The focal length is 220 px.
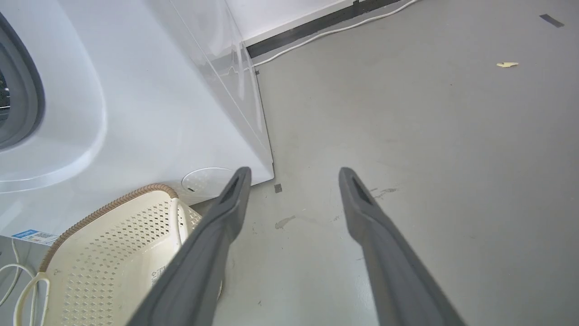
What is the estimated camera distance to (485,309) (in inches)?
11.94

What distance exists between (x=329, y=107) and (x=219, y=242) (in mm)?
556

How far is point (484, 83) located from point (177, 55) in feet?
2.084

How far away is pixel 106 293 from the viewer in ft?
1.476

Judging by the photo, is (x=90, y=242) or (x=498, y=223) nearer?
(x=498, y=223)

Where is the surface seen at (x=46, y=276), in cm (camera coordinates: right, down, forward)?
(-42.9, 20.7, 37.0)

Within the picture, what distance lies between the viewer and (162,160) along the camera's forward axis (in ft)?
1.174

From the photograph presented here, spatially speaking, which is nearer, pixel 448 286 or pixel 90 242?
pixel 448 286

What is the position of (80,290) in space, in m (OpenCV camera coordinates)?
(-0.399, 0.252, 0.410)

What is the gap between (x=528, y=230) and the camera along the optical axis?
1.095 feet

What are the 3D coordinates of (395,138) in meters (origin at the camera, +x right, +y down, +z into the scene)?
(0.242, -0.051, 0.488)

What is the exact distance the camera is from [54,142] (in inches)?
12.19

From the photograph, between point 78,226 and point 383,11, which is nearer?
point 78,226

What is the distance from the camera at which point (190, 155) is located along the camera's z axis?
14.21 inches

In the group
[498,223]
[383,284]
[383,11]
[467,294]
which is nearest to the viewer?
[383,284]

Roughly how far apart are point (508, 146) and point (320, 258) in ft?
1.387

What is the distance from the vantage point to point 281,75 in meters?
0.716

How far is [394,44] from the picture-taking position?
63.4 centimetres

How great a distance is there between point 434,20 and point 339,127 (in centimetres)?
47.5

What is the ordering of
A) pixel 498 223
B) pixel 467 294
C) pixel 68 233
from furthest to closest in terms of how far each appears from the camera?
1. pixel 68 233
2. pixel 498 223
3. pixel 467 294

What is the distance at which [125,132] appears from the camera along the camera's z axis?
0.974 feet

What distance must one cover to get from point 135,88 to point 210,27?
18.7 cm

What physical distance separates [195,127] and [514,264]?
52.6cm
